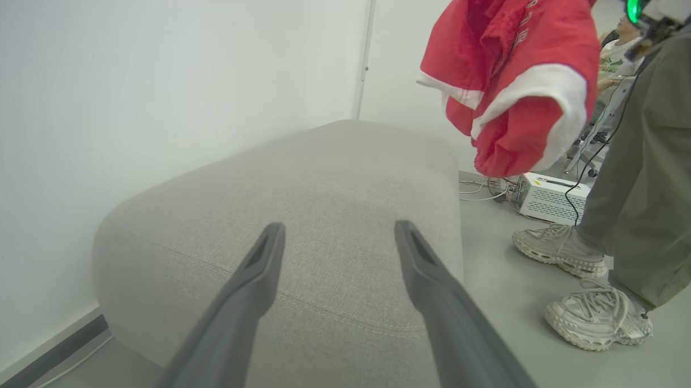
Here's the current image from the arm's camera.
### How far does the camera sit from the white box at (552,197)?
approximately 118.7 cm

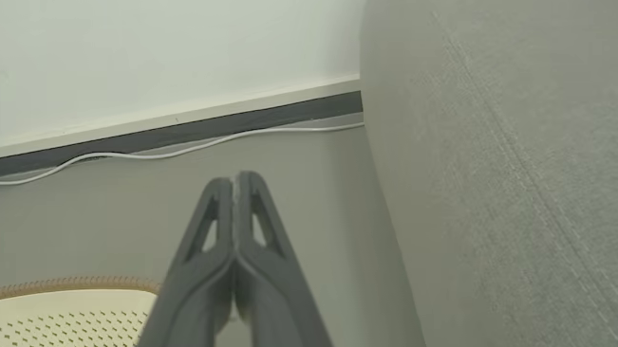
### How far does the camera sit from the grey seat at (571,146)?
approximately 24.3 cm

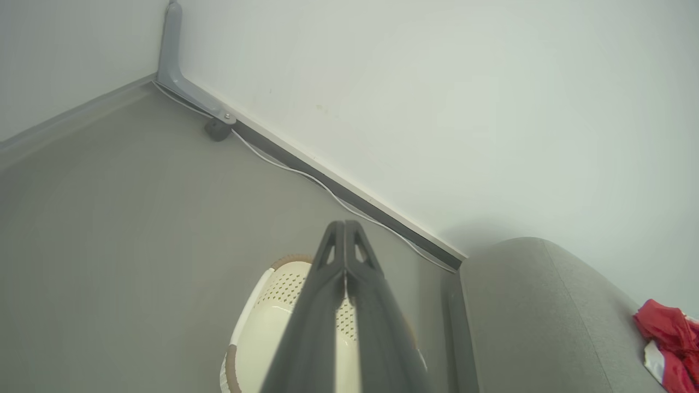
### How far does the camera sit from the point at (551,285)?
approximately 54.7 cm

